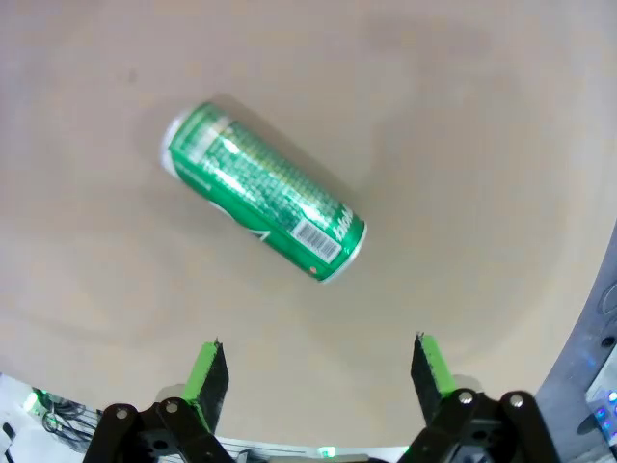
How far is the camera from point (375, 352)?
0.302 m

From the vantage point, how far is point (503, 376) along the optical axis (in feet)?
1.022

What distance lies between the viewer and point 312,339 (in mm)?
299

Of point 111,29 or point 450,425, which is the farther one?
point 111,29

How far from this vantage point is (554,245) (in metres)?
0.245

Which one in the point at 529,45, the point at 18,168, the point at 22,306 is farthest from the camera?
the point at 22,306

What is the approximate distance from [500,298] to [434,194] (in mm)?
117

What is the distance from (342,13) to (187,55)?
106 mm

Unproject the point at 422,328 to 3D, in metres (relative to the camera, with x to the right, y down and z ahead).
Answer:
(0.095, 0.077, 0.287)

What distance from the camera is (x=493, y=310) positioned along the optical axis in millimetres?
275

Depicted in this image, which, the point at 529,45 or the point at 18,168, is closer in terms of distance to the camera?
the point at 529,45

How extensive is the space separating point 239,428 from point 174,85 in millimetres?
366

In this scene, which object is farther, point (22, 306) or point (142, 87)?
point (22, 306)

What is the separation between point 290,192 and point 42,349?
41.6 cm

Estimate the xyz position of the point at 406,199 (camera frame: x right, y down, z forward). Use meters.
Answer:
(0.065, -0.028, 0.240)

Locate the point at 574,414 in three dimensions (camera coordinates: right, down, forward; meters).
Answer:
(1.420, 0.953, 1.361)

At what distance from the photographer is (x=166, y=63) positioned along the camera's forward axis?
0.207 metres

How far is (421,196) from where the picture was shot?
0.238m

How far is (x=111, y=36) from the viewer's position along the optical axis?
19.7 cm

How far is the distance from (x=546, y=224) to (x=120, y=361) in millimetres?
440

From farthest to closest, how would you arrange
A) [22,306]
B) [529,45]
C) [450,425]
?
[22,306] → [529,45] → [450,425]

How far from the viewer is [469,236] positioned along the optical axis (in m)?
0.248

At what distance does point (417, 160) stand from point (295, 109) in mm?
89
